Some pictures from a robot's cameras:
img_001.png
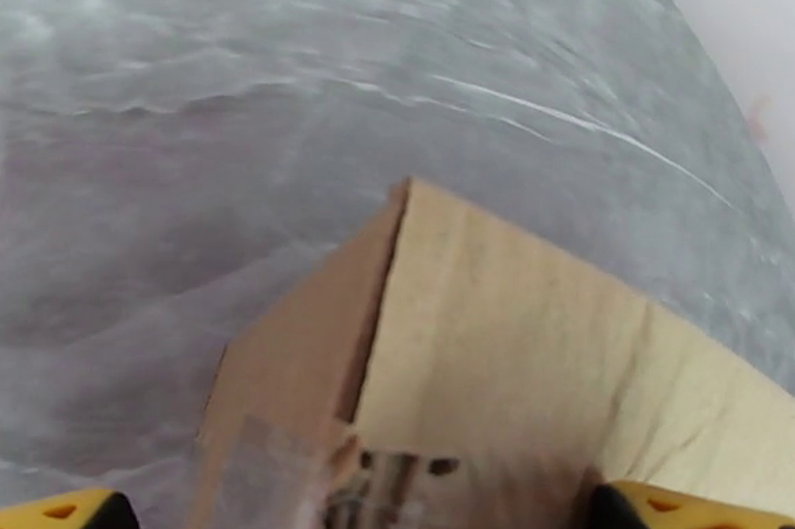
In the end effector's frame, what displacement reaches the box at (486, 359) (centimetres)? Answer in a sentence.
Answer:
Reaching the box at (486, 359) means the fingers travel 1.5 cm right, 3.1 cm up and 0.7 cm forward.
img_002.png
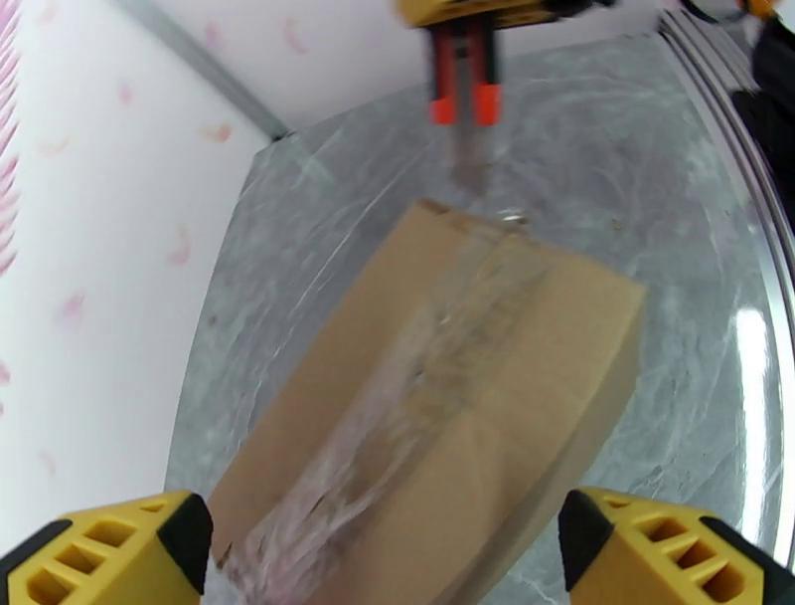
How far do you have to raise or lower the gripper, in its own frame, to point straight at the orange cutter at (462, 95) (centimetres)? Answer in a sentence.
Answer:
In the gripper's frame, the orange cutter at (462, 95)'s up/down displacement from the approach line is 9.3 cm up.
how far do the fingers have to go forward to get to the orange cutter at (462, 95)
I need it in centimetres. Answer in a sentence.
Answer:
Depth-wise, along the approach, the orange cutter at (462, 95) lies in front of the fingers by 13.3 cm.
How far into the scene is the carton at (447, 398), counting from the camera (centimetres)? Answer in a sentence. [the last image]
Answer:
The distance between the lens and the carton at (447, 398) is 16.5 cm.
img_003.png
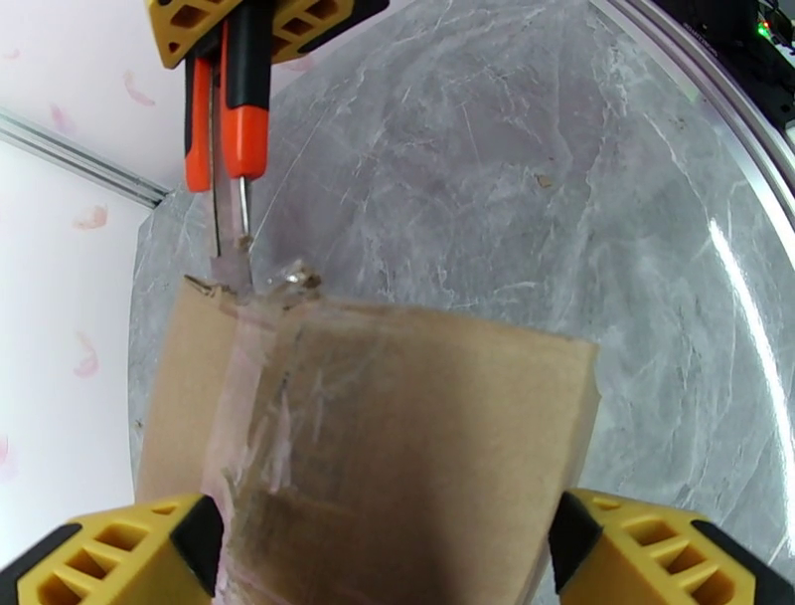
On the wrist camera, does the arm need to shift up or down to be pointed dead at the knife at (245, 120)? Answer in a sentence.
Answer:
In the camera picture, the vertical way to aim at the knife at (245, 120) is up.
